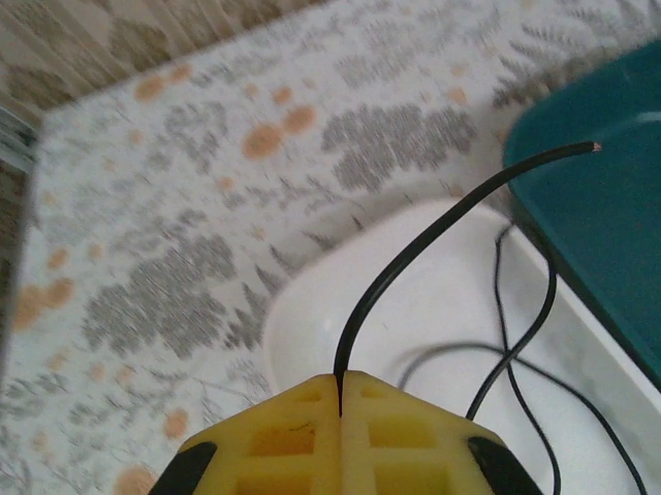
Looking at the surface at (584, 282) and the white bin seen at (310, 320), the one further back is the white bin seen at (310, 320).
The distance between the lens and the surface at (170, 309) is 339 mm.
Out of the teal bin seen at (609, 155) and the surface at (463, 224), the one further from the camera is the teal bin seen at (609, 155).
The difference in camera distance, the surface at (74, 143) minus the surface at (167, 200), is 71 mm.
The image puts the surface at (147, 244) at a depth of 371 mm.
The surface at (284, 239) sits 333 mm from the camera.
